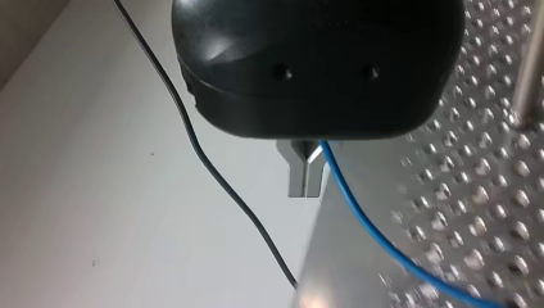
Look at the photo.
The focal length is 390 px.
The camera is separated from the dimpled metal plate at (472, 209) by 22.5 centimeters.
